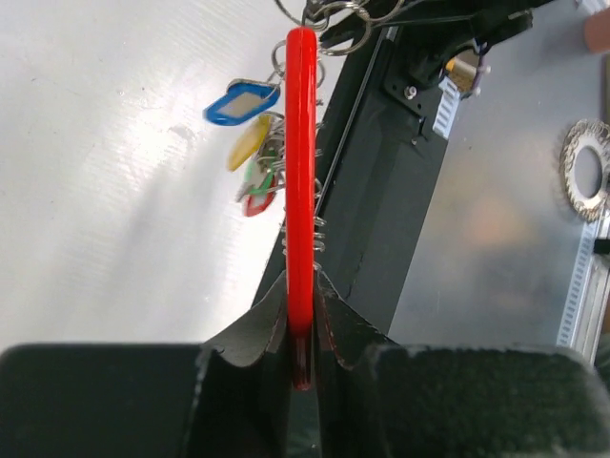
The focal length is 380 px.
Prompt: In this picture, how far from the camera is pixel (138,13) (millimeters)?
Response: Pixel (138,13) sits about 301mm away.

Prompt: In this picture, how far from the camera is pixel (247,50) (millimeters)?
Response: Pixel (247,50) sits about 344mm away.

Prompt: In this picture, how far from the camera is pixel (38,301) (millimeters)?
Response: Pixel (38,301) sits about 275mm away.

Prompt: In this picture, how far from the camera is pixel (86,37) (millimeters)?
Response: Pixel (86,37) sits about 285mm away.

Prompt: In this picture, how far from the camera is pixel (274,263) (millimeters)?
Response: Pixel (274,263) sits about 365mm away.

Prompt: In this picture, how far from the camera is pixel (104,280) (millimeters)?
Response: Pixel (104,280) sits about 295mm away.

